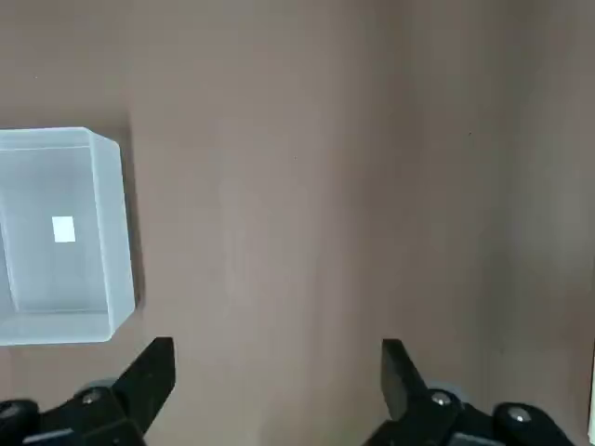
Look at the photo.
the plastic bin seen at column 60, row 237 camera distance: 62.9 cm
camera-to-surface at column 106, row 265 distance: 54.3 cm
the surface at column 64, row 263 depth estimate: 63.6 cm
